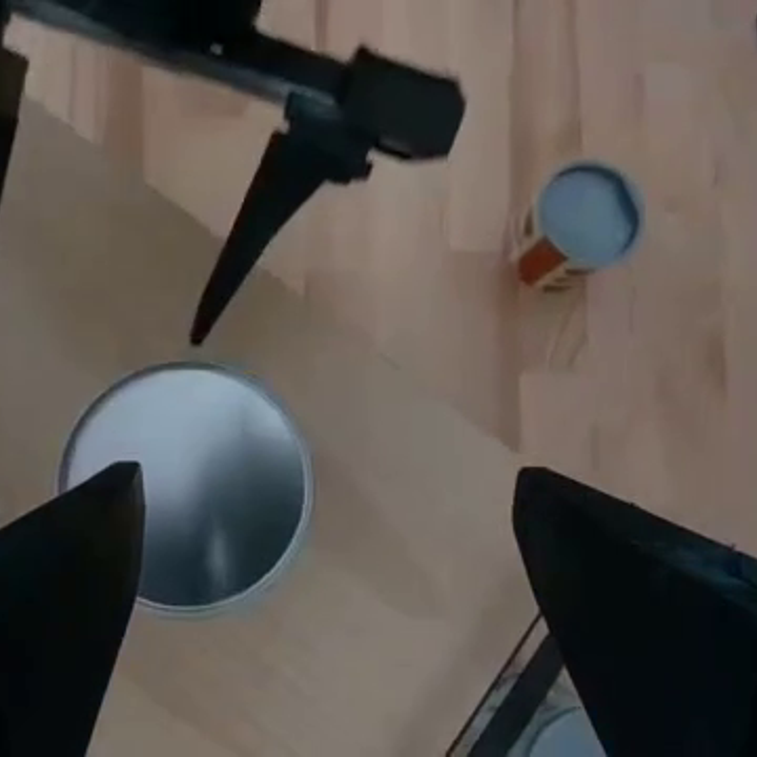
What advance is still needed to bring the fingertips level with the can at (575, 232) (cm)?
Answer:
Close to 31.0 cm.
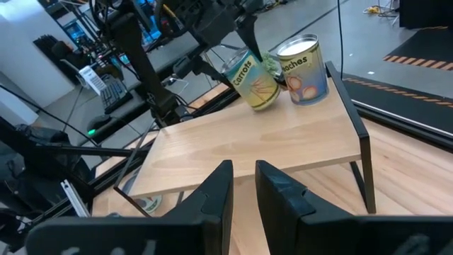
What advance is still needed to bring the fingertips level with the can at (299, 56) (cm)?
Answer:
Close to 26.2 cm.
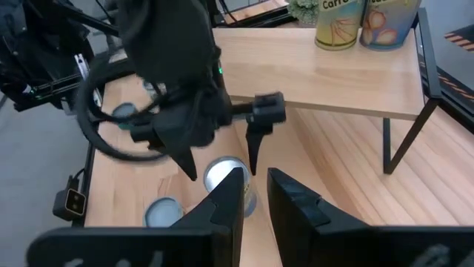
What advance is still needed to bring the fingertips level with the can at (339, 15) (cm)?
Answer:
Close to 29.0 cm.
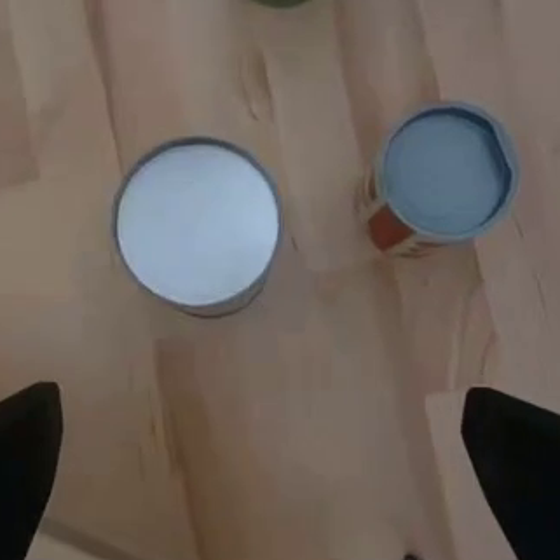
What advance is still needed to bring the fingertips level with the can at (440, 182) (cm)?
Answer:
Close to 17.5 cm.
